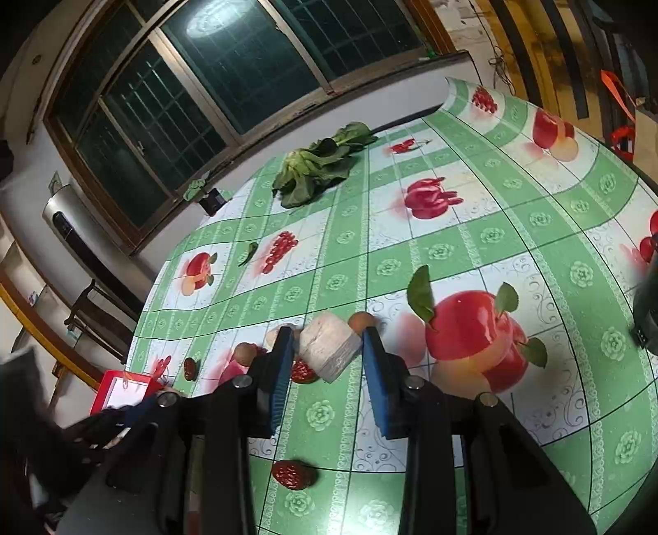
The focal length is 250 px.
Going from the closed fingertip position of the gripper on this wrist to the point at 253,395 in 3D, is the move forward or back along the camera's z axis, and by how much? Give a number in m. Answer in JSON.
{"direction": "back", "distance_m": 0.058}

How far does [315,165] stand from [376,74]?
38.22 inches

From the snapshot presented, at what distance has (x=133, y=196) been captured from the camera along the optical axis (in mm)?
1516

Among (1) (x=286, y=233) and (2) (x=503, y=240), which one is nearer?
(2) (x=503, y=240)

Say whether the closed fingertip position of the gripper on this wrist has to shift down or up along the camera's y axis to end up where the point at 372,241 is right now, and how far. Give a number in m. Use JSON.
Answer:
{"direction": "up", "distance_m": 0.067}

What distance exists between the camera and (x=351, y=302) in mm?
214

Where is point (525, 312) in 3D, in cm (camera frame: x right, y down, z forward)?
(12.7, 2.6, 12.3)

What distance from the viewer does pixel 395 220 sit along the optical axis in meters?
0.260

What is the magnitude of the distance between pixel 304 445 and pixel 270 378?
0.337 feet

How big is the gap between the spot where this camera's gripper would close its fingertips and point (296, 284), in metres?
0.150

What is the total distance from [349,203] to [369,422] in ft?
0.919

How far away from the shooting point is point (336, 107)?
1047 mm

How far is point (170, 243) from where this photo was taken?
5.325 ft

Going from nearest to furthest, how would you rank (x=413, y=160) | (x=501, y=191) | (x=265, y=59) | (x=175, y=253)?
(x=501, y=191) → (x=413, y=160) → (x=175, y=253) → (x=265, y=59)

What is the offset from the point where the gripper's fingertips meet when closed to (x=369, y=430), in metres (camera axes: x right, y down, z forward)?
(0.025, 0.060, 0.001)

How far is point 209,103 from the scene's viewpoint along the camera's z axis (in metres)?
1.109

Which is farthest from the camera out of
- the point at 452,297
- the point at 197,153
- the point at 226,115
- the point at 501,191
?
the point at 197,153

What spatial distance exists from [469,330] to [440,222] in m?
0.119

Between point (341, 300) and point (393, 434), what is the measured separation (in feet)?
0.528

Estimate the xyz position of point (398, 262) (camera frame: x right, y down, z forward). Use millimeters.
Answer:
(63, -8, 217)

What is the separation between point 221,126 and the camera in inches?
47.74

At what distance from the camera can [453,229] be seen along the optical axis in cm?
20.7

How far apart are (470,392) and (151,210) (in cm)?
213.6

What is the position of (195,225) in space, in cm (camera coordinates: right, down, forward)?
(-87.9, -31.0, 151.6)

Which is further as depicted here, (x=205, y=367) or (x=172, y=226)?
(x=172, y=226)

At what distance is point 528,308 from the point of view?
4.86 inches

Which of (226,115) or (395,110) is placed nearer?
(395,110)
